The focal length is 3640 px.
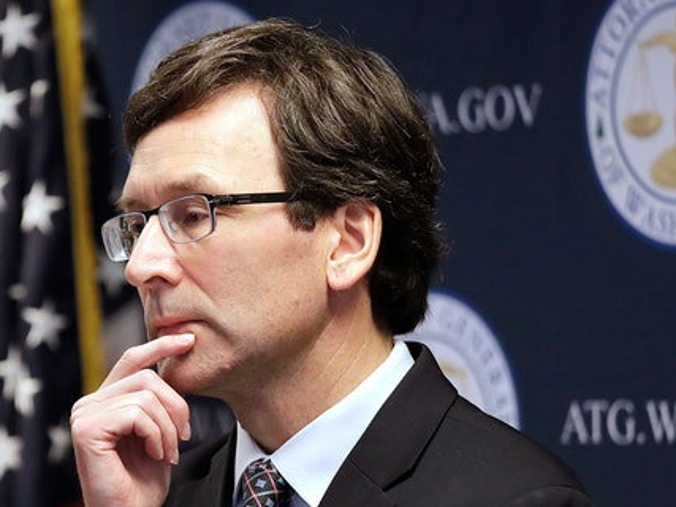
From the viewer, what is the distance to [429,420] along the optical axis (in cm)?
460

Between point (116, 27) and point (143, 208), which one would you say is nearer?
point (143, 208)

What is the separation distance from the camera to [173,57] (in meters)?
4.82

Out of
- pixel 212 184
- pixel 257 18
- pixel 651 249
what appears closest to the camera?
pixel 212 184

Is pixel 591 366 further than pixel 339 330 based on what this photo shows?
Yes

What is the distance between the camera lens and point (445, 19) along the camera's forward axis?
704cm

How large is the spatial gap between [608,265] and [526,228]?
0.35 meters

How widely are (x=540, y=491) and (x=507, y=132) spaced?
8.26 ft

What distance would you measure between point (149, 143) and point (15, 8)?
376 cm

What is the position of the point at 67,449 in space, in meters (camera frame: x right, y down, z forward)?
(-0.62, 0.45, 8.32)

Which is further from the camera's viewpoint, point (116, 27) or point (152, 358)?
point (116, 27)

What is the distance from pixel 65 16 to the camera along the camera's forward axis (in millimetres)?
8308

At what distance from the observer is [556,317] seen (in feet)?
21.4

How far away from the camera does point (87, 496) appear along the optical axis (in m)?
4.81

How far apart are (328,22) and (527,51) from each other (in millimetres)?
924

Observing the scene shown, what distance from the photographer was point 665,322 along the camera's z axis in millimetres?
6137

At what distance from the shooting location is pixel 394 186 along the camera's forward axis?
4778 mm

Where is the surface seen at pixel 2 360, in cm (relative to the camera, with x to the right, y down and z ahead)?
(-76, 24, 824)

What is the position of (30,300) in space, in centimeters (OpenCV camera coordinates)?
(-69, 11, 823)

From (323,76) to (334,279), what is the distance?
0.28 meters

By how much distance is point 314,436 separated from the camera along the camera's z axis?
4629mm

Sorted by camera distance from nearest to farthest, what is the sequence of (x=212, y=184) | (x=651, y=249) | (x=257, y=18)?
(x=212, y=184) < (x=651, y=249) < (x=257, y=18)

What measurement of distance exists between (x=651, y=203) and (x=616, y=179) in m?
0.15
